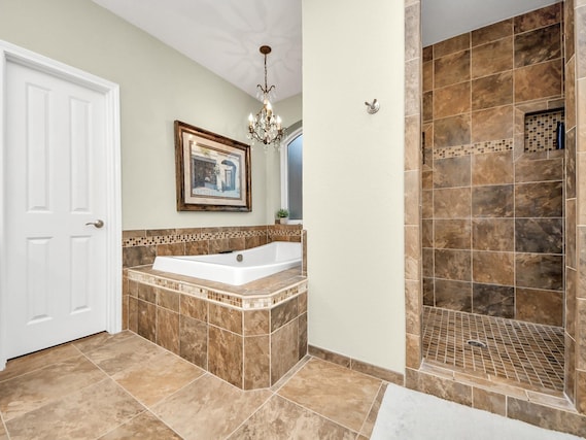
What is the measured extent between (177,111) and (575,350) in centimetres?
312

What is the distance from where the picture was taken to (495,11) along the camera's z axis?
2225mm

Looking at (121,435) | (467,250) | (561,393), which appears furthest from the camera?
(467,250)

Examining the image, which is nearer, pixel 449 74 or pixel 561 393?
pixel 561 393

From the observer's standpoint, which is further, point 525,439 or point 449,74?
point 449,74

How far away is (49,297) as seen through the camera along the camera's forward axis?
1.73 m

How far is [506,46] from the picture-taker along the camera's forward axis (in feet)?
7.58

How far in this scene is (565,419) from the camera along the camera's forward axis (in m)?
1.15

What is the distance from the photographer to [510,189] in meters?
2.30

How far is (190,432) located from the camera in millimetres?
1079

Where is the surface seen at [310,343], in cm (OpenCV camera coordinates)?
(11, 82, 174)

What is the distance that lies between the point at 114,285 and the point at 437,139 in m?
3.16

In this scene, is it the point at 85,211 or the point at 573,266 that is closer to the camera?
the point at 573,266

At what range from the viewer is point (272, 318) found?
4.61 feet

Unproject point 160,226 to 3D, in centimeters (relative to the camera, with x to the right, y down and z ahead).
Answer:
(-124, 6, 234)

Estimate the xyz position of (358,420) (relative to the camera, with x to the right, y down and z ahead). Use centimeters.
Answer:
(29, 90, 118)

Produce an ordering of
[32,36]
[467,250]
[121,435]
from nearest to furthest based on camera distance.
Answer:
[121,435], [32,36], [467,250]

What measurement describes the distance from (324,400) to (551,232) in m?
2.23

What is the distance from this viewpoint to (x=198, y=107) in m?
2.67

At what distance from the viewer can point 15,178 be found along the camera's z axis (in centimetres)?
158

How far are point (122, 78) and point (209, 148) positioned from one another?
37.3 inches

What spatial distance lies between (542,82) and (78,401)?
149 inches

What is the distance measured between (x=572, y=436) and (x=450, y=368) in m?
0.44
